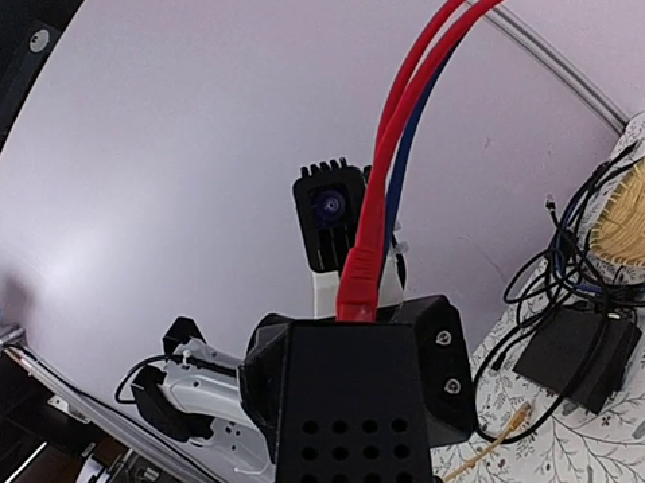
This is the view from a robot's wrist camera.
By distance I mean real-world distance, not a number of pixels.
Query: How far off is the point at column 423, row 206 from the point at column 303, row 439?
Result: around 69.8 cm
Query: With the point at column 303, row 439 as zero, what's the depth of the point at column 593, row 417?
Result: around 31.1 cm
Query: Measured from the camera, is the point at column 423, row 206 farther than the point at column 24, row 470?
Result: nope
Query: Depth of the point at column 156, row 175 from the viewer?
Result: around 74.6 cm
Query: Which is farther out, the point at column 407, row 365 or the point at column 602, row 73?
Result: the point at column 602, row 73
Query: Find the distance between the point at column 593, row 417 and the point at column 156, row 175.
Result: around 72.4 cm
